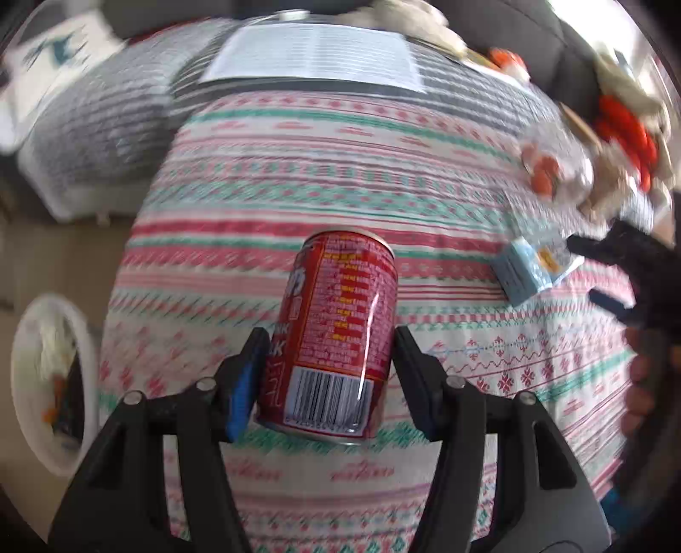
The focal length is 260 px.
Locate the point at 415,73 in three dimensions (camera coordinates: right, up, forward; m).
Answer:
(0.120, 0.275, 0.281)

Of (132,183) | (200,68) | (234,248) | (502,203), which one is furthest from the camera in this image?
(132,183)

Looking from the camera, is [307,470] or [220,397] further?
[307,470]

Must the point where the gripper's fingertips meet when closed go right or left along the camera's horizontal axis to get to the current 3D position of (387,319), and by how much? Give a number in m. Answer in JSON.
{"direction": "right", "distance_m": 0.023}

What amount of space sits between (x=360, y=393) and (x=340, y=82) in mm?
333

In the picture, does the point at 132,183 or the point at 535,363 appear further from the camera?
the point at 132,183

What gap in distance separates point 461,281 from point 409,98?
259mm

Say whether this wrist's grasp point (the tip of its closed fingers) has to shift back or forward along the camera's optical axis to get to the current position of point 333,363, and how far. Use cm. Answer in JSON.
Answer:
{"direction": "back", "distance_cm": 4.9}

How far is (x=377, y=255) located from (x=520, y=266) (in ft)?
0.513

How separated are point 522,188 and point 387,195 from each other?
0.689 feet

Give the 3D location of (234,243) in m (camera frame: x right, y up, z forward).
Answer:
(-0.071, 0.018, 0.186)

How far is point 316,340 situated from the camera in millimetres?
86

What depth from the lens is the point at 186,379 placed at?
0.454ft

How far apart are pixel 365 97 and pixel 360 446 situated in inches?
14.40

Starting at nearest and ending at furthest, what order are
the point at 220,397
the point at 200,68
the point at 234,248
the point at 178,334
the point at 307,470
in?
the point at 220,397
the point at 307,470
the point at 178,334
the point at 234,248
the point at 200,68

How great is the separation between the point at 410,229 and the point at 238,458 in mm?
212

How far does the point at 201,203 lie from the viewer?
0.199 metres

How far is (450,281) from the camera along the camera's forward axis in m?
0.193

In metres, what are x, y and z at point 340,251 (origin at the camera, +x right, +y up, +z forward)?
(0.004, 0.007, 0.103)

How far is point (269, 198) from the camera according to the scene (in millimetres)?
209

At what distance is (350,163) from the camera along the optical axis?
0.780ft

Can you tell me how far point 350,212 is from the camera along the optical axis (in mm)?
211

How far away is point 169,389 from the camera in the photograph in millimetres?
133

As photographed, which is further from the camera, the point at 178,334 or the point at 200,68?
the point at 200,68

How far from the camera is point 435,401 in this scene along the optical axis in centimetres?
6.5

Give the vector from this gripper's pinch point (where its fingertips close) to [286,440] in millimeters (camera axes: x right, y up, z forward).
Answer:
(-26, -69, 0)

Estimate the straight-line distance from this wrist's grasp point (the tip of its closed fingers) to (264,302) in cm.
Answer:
6.0
